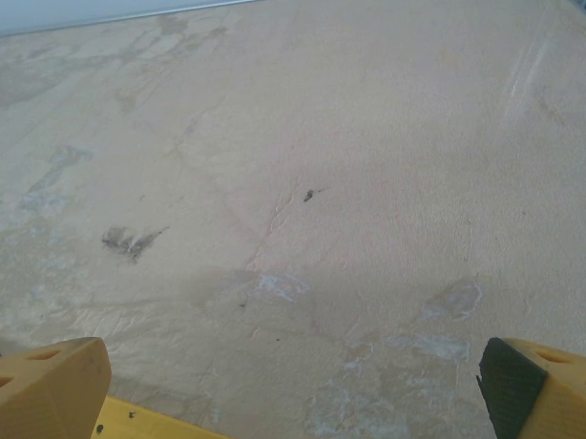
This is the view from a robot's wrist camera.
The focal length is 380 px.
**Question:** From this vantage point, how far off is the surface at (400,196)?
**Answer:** It's about 19.6 cm away.

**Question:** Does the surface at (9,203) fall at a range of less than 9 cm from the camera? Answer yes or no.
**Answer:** No

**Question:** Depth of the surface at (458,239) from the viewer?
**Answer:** Close to 17.7 cm.

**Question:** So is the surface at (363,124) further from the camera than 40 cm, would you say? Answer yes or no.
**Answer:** No

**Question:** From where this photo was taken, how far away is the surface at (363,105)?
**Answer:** 24.5 cm from the camera.

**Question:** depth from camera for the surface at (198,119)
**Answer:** About 25.4 cm.

